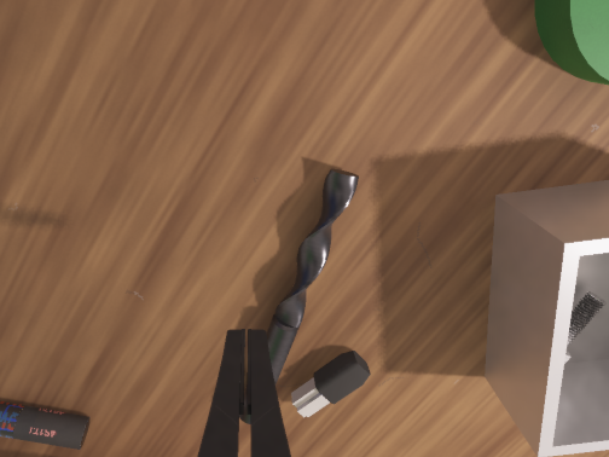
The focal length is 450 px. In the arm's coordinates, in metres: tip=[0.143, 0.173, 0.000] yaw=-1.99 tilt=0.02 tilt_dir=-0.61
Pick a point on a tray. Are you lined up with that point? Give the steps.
Tray: at (541, 314)
Going straight down, the gripper lands at: (247, 253)
Offset right in the image ≈ 0.107 m
Offset up in the image ≈ -0.004 m
Image right, in the arm's axes = (cos(yaw), sin(yaw)) = (cos(-1.99), sin(-1.99)) = (-0.407, -0.913)
Image up, in the arm's axes = (-sin(yaw), cos(yaw)) = (0.913, -0.407)
Move = offset right × image right + offset up × image up = 0.107 × (-0.407, -0.913) + (-0.004) × (0.913, -0.407) = (-0.047, -0.096) m
Goal = tip + move = (0.143, 0.173) + (-0.047, -0.096) = (0.096, 0.077) m
Distance to move = √((-0.047)² + (-0.096)²) = 0.107 m
Lined up (within 0.02 m)? 0.107 ≥ 0.02, so no
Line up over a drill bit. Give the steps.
Drill bit: at (307, 271)
Going straight down, the gripper lands at: (247, 253)
Offset right in the image ≈ 0.025 m
Offset up in the image ≈ -0.002 m
Image right, in the arm's axes = (cos(yaw), sin(yaw)) = (cos(-1.99), sin(-1.99)) = (-0.407, -0.913)
Image up, in the arm's axes = (-sin(yaw), cos(yaw)) = (0.913, -0.407)
Move = offset right × image right + offset up × image up = 0.025 × (-0.407, -0.913) + (-0.002) × (0.913, -0.407) = (-0.012, -0.022) m
Goal = tip + move = (0.143, 0.173) + (-0.012, -0.022) = (0.131, 0.151) m
Distance to move = √((-0.012)² + (-0.022)²) = 0.025 m
Lined up to begin with (within 0.02 m)? 0.025 ≥ 0.02, so no
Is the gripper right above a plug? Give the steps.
Plug: at (331, 383)
Going straight down, the gripper lands at: (247, 253)
Offset right in the image ≈ 0.039 m
Offset up in the image ≈ -0.059 m
Image right, in the arm's axes = (cos(yaw), sin(yaw)) = (cos(-1.99), sin(-1.99)) = (-0.407, -0.913)
Image up, in the arm's axes = (-sin(yaw), cos(yaw)) = (0.913, -0.407)
Move = offset right × image right + offset up × image up = 0.039 × (-0.407, -0.913) + (-0.059) × (0.913, -0.407) = (-0.070, -0.012) m
Goal = tip + move = (0.143, 0.173) + (-0.070, -0.012) = (0.073, 0.161) m
Distance to move = √((-0.070)² + (-0.012)²) = 0.071 m
Lined up (within 0.02 m)? 0.071 ≥ 0.02, so no
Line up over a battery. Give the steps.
Battery: at (30, 423)
Going straight down, the gripper lands at: (247, 253)
Offset right in the image ≈ -0.100 m
Offset up in the image ≈ -0.084 m
Image right, in the arm's axes = (cos(yaw), sin(yaw)) = (cos(-1.99), sin(-1.99)) = (-0.407, -0.913)
Image up, in the arm's axes = (-sin(yaw), cos(yaw)) = (0.913, -0.407)
Move = offset right × image right + offset up × image up = -0.100 × (-0.407, -0.913) + (-0.084) × (0.913, -0.407) = (-0.036, 0.125) m
Goal = tip + move = (0.143, 0.173) + (-0.036, 0.125) = (0.107, 0.298) m
Distance to move = √((-0.036)² + 0.125²) = 0.130 m
Lined up to begin with (within 0.02 m)? 0.130 ≥ 0.02, so no
